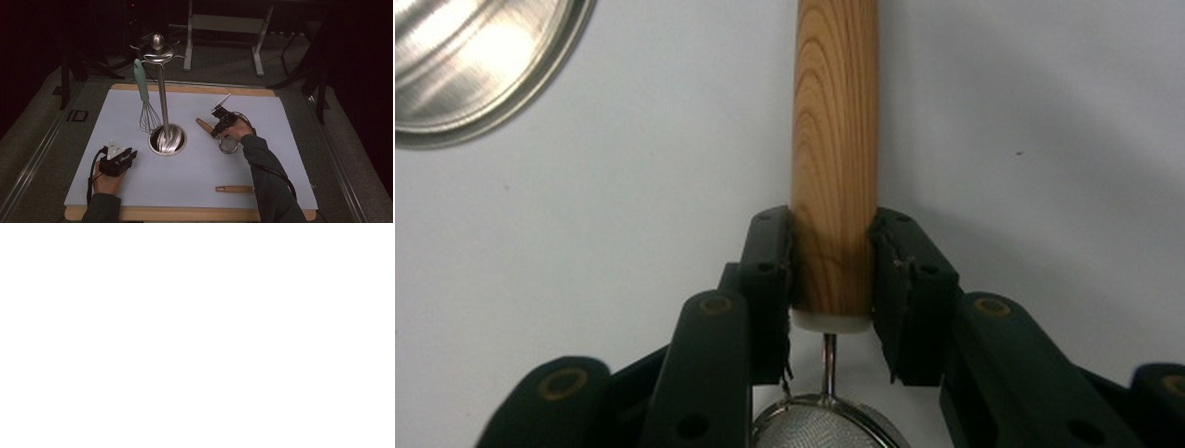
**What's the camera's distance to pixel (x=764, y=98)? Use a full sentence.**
The distance from the camera to pixel (x=764, y=98) is 4.7 inches.

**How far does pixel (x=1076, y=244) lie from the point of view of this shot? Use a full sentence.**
The distance from the camera to pixel (x=1076, y=244) is 4.2 inches.

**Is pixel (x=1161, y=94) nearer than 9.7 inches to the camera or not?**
Yes

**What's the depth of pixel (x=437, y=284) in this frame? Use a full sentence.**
The depth of pixel (x=437, y=284) is 5.8 inches.

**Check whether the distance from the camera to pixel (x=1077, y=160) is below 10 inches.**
Yes

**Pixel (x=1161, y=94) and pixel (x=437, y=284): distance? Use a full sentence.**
The straight-line distance between pixel (x=1161, y=94) and pixel (x=437, y=284) is 9.2 inches.

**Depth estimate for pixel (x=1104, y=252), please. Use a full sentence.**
Pixel (x=1104, y=252) lies at roughly 4.2 inches from the camera.

